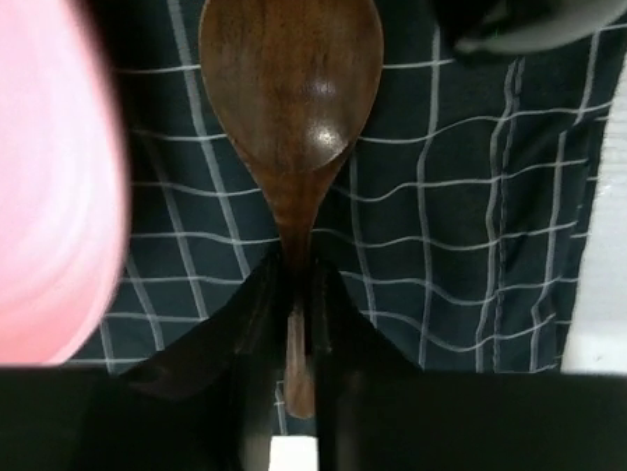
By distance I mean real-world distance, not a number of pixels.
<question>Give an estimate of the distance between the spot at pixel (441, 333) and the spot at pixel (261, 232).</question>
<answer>Approximately 0.056 m.</answer>
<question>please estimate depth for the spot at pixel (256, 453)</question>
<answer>It's about 0.104 m away.</answer>
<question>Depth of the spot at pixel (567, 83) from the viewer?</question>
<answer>Approximately 0.109 m.</answer>
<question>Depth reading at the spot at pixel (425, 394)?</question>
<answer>Roughly 0.033 m from the viewpoint.</answer>
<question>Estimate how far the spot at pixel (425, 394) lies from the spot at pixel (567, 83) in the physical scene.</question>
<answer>Around 0.097 m, point to point.</answer>
